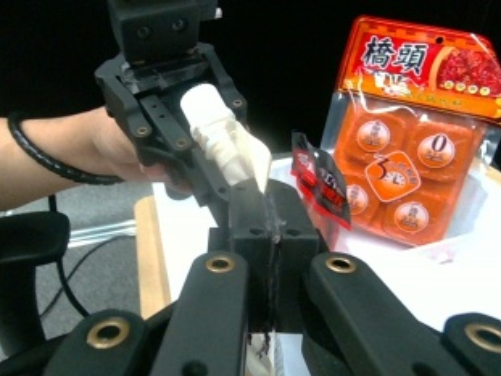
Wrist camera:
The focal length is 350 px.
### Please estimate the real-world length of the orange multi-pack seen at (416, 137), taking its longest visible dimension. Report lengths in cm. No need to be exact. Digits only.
24

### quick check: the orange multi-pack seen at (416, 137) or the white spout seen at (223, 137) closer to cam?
white spout

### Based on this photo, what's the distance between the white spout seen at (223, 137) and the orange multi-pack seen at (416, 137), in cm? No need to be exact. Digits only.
33

